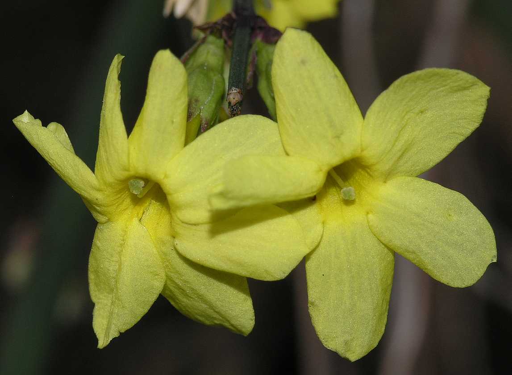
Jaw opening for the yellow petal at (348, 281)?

I'd estimate 0.006 metres.

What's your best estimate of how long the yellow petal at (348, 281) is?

I'd guess 0.013 metres.

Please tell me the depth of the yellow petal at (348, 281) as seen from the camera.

The depth is 0.064 metres.

